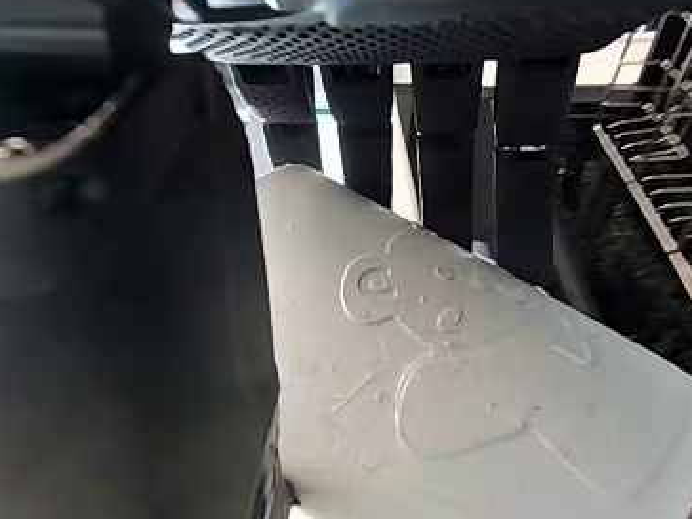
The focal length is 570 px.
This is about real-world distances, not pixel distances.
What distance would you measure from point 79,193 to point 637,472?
3.45 inches

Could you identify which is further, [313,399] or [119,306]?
[313,399]

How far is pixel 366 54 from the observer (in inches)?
3.29

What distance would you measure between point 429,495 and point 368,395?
0.018 metres

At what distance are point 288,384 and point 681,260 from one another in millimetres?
427

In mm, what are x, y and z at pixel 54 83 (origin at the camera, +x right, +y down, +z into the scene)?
(-24, -14, 49)

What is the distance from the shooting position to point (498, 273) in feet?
0.366

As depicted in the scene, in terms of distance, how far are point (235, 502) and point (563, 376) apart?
0.189ft

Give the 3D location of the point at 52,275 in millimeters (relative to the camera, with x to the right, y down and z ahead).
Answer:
(-22, 1, 46)

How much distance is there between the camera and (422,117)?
13.5 cm

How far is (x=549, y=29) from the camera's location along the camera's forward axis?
0.232 ft

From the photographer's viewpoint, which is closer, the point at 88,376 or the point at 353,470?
the point at 88,376

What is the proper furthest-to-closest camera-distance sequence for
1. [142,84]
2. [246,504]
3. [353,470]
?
[353,470], [246,504], [142,84]

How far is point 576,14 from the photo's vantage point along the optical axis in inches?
2.47

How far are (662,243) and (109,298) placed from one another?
47.7cm

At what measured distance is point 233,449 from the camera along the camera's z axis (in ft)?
0.213

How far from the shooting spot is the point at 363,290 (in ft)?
0.355

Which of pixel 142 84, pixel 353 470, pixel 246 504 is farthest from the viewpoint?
pixel 353 470

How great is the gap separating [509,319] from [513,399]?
0.015 metres

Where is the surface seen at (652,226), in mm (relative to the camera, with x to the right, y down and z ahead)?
(254, -27, 454)

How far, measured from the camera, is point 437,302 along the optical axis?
0.347ft

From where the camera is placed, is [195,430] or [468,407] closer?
[195,430]

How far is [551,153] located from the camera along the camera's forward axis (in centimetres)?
12.8
